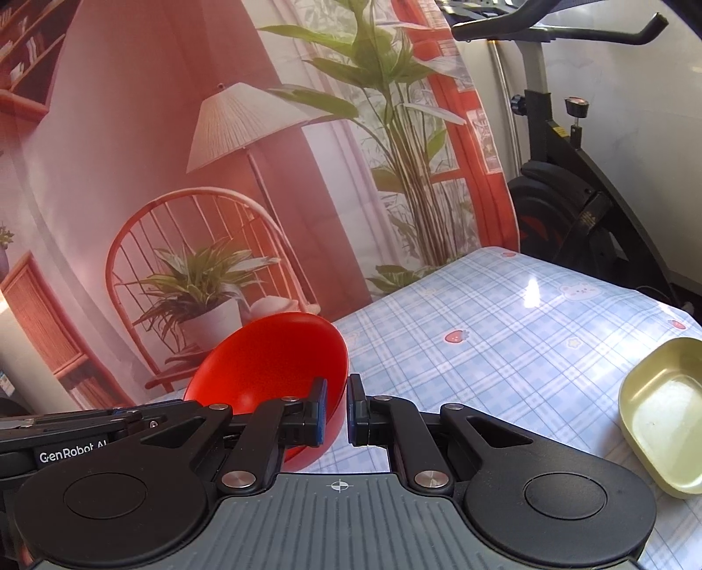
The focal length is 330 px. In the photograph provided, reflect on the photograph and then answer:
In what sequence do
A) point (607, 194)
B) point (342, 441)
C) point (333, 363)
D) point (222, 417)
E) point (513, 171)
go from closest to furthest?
point (222, 417)
point (333, 363)
point (342, 441)
point (607, 194)
point (513, 171)

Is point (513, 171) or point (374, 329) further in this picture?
point (513, 171)

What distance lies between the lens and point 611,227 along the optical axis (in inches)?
19.26

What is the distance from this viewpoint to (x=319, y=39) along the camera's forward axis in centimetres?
46.4

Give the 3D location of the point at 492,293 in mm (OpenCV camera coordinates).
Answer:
(218, -18, 423)

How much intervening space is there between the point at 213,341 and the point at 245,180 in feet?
1.131

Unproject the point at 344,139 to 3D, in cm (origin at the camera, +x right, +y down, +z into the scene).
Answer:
(1.5, -31.4, 56.1)

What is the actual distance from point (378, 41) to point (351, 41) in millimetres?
53

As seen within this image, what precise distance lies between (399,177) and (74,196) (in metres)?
0.673

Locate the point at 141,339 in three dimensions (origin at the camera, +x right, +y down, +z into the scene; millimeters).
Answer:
(-441, 74, 646)

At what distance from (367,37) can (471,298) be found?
52.6cm

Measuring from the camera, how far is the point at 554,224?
0.649 m

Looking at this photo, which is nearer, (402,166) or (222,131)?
(222,131)

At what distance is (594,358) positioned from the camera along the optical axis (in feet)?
0.839

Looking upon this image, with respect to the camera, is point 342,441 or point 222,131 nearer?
point 342,441

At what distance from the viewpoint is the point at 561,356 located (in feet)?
0.927

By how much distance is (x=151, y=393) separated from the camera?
703 millimetres

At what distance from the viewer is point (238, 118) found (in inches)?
19.81

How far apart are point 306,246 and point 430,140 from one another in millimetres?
334

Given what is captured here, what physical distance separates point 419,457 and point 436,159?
659 millimetres

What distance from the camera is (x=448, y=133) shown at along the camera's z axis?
58.1cm

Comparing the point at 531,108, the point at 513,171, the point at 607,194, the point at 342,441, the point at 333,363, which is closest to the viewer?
the point at 333,363

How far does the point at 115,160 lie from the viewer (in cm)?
47.9
